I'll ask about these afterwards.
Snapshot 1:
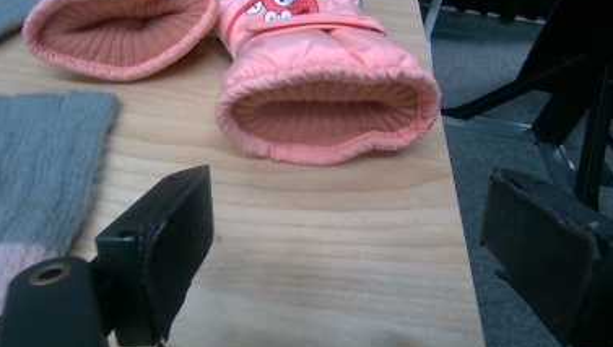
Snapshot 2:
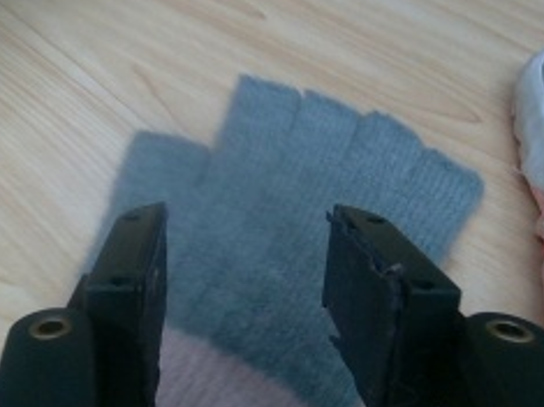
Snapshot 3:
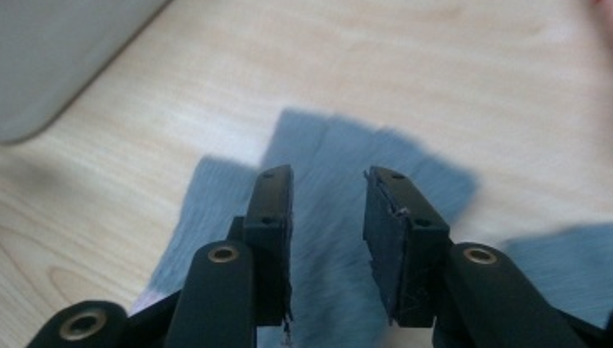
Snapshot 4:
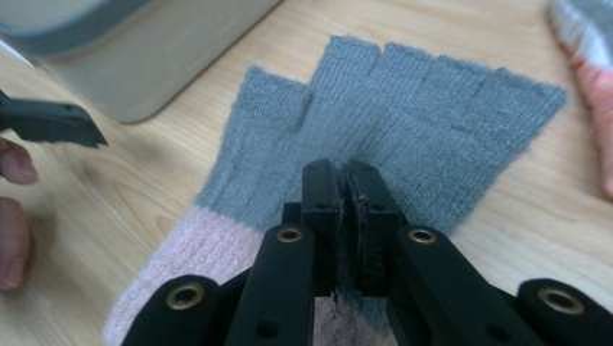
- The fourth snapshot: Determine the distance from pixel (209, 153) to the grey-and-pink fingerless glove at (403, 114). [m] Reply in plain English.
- The actual distance between pixel (209, 153) and the grey-and-pink fingerless glove at (403, 114) is close to 0.150 meters.
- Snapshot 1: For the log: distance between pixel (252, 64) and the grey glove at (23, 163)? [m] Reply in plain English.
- In the real scene, pixel (252, 64) and the grey glove at (23, 163) are separated by 0.105 meters, point to point.
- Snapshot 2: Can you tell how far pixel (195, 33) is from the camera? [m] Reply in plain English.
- The camera sees pixel (195, 33) at a depth of 0.217 meters.
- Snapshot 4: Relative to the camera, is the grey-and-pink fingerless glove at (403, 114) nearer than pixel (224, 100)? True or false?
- true
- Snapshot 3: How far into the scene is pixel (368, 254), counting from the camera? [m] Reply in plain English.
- Pixel (368, 254) appears at a camera distance of 0.133 meters.
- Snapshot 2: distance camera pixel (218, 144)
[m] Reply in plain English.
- The z-distance from the camera to pixel (218, 144) is 0.179 meters.
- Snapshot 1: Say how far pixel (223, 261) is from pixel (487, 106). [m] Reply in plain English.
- As the crow flies, pixel (223, 261) to pixel (487, 106) is 1.226 meters.
